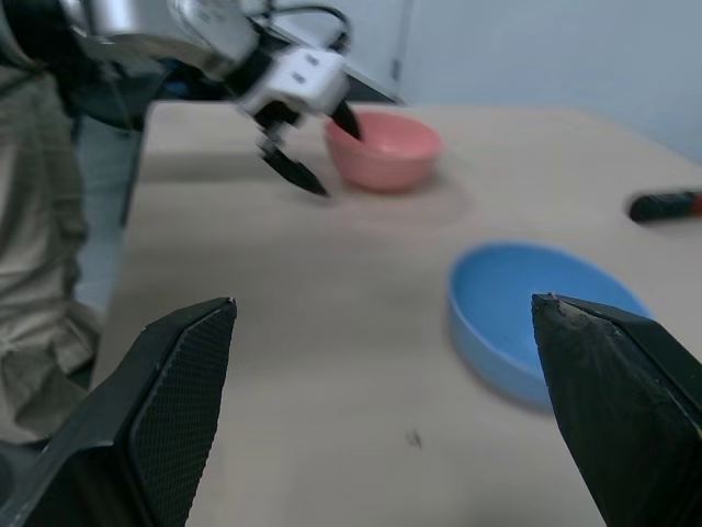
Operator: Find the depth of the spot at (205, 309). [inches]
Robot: 3.5 in
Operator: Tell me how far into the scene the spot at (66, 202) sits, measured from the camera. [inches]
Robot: 33.5 in
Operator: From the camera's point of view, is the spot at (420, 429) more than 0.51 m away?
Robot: nope
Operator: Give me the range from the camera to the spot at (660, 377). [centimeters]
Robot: 6.3 cm
